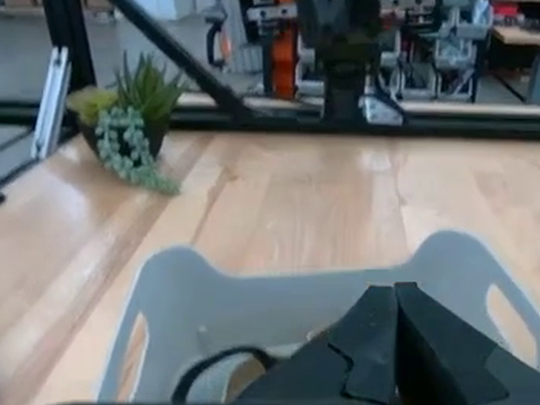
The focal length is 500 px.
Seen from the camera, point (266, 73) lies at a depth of 2.642m.
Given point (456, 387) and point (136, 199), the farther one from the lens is point (136, 199).
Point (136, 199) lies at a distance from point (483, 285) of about 0.373m.
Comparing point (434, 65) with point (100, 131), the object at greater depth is point (434, 65).
